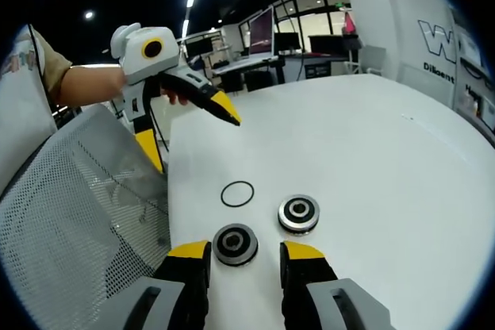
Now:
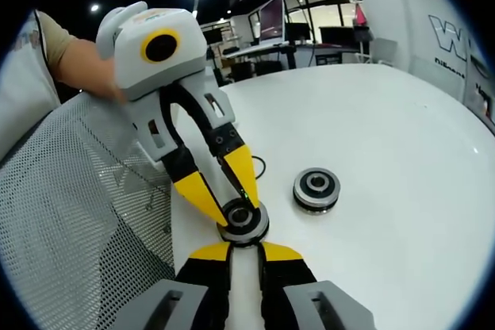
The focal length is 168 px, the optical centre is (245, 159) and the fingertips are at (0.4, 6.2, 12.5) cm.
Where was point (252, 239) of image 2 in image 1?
[243, 260]
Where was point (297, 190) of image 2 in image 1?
[281, 216]
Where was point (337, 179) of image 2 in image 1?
[317, 204]
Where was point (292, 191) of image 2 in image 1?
[277, 216]
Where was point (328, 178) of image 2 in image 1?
[308, 205]
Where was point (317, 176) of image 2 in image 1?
[299, 203]
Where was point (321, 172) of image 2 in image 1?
[303, 199]
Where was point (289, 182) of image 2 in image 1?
[275, 206]
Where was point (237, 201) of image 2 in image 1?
[230, 227]
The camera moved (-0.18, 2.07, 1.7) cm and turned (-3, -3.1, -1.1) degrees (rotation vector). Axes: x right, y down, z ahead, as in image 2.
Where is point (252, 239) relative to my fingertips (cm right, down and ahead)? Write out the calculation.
Match in image 1: (243, 260)
Lens distortion: too large to triangulate
Depth ≈ 11.5 cm
Right of the camera ≈ 0.5 cm
Down from the camera ≈ 6.0 cm
From the fingertips = (right, down, depth) - fingertips = (0.5, 6.0, 11.5) - (0.4, 6.2, 12.5) = (0.1, -0.2, -1.0) cm
Between the fingers? yes
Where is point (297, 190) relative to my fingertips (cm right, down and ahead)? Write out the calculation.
Match in image 1: (281, 216)
Lens distortion: too large to triangulate
Depth ≈ 13.5 cm
Right of the camera ≈ 4.3 cm
Down from the camera ≈ 2.7 cm
From the fingertips = (right, down, depth) - fingertips = (4.3, 2.7, 13.5) - (0.4, 6.2, 12.5) = (3.9, -3.5, 1.0) cm
Between the fingers? no
